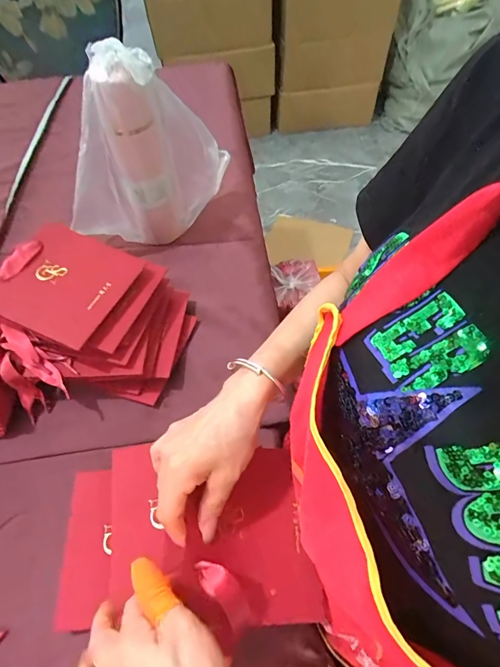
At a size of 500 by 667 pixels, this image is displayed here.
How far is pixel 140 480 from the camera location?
0.38 meters

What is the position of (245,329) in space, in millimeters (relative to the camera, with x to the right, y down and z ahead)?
(-6, -6, 529)

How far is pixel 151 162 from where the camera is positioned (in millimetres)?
502

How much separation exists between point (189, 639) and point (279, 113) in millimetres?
2609

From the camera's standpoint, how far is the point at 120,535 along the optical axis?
373 mm

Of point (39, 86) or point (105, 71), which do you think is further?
point (39, 86)

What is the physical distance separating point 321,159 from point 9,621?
2553mm

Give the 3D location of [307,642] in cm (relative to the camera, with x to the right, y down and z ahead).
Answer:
(5.4, 28.8, 34.5)

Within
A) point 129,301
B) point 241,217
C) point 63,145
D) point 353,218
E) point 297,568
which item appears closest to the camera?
point 297,568

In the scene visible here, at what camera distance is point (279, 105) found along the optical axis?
90.06 inches

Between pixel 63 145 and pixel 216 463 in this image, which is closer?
pixel 216 463

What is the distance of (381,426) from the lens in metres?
0.18

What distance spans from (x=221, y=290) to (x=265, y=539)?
0.35 metres

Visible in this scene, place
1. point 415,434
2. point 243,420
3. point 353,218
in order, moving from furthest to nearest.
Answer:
1. point 353,218
2. point 243,420
3. point 415,434

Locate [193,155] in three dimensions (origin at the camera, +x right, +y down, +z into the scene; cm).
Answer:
(-8.4, -26.2, 54.6)

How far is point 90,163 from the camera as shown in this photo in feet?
1.62

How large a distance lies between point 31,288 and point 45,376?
10.2cm

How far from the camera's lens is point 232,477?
28.1 cm

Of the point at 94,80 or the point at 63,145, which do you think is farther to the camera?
the point at 63,145

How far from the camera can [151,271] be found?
1.544 feet

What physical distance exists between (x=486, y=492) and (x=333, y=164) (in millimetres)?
2434

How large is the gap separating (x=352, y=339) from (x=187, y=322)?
0.34 m

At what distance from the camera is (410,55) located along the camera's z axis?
2198 millimetres
